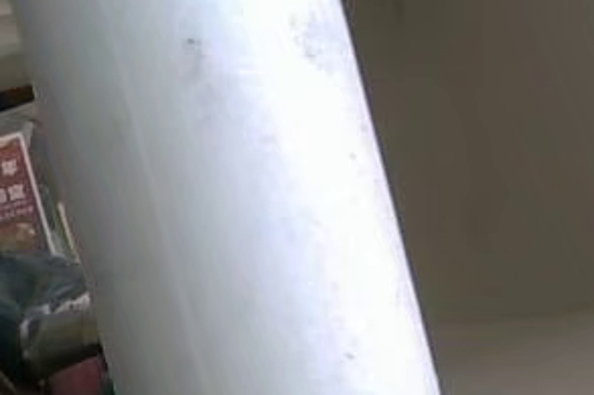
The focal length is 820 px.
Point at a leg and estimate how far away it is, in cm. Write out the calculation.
Location: (201, 171)
Edge pixels: (91, 286), (393, 208)
Apparent size = √((393 − 91)² + (286 − 208)²) = 312 px
Real size ≈ 2.8 cm
Distance from the camera = focal length × real size / apparent size = 820 × 2.8 / 312 = 7.4 cm
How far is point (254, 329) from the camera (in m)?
0.069
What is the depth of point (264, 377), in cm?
6.9
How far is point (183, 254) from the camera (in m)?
0.068
